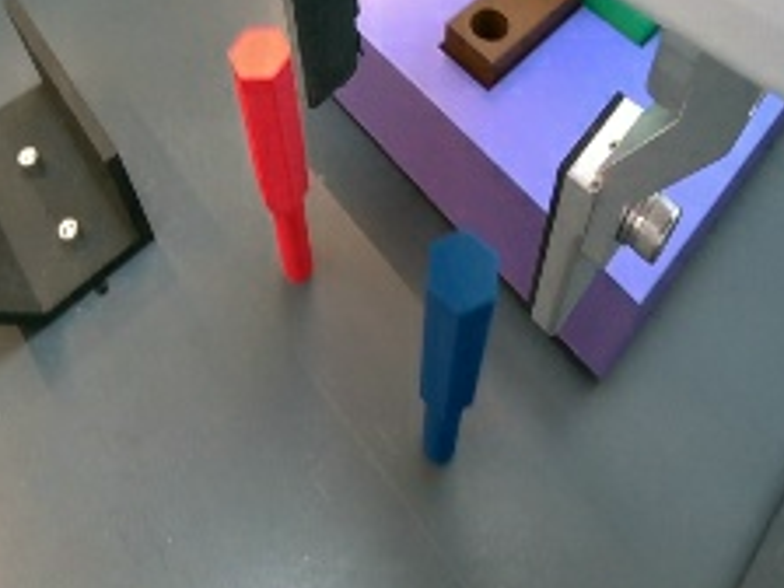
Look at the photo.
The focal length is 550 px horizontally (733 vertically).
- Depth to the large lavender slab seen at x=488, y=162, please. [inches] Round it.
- 9in
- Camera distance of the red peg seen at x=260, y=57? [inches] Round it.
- 8in
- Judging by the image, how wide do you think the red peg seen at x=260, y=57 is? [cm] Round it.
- 2cm
